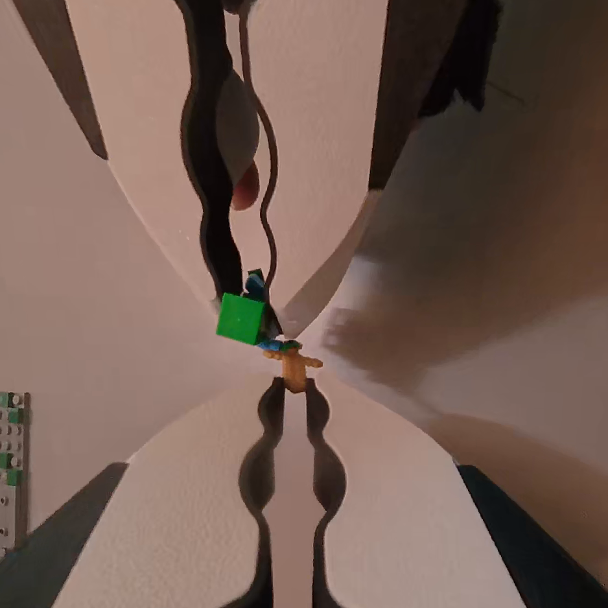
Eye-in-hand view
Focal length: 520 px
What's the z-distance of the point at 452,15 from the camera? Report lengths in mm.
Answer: Around 103 millimeters.
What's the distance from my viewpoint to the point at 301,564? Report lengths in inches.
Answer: Around 7.2 inches.
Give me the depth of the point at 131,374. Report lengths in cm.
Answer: Around 23.8 centimeters.
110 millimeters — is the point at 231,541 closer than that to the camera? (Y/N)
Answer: Y.
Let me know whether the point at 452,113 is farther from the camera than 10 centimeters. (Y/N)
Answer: Y.
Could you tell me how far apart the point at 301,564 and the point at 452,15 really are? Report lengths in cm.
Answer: Around 17.0 centimeters.
